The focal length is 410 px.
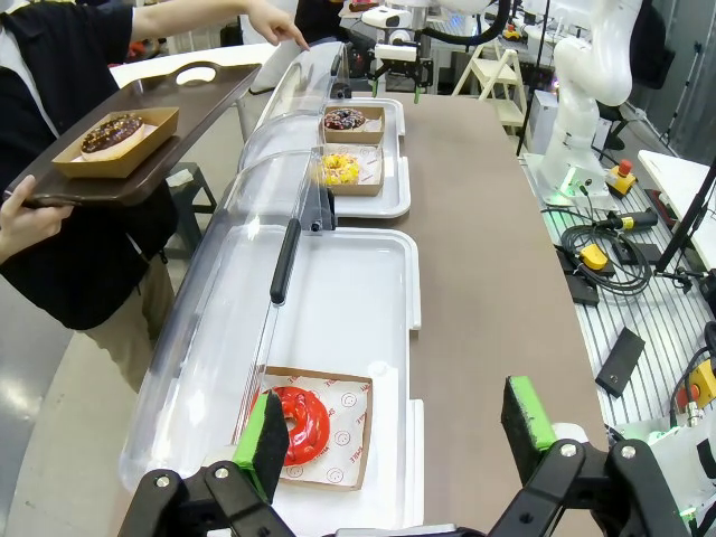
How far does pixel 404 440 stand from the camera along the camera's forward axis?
0.410 metres

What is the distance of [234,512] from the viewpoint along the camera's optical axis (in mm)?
80

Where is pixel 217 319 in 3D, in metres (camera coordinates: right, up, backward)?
(-0.125, -0.040, -0.346)

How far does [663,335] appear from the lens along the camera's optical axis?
0.677m

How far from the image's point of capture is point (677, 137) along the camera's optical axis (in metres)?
2.664

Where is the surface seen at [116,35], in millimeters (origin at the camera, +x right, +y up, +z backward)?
(-429, 427, -542)

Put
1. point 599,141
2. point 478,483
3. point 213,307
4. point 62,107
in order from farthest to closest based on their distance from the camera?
point 599,141
point 62,107
point 478,483
point 213,307

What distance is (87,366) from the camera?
1.448 metres

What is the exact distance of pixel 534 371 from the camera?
1.593 feet

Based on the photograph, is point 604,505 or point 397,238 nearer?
point 604,505

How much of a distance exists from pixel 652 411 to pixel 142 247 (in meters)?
1.036

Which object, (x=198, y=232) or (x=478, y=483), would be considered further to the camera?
(x=198, y=232)

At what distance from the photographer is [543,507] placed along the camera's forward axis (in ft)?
0.231

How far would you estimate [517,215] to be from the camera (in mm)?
692

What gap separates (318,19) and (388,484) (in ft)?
9.195

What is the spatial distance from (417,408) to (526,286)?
0.274m

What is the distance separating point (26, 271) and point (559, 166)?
3.797 feet
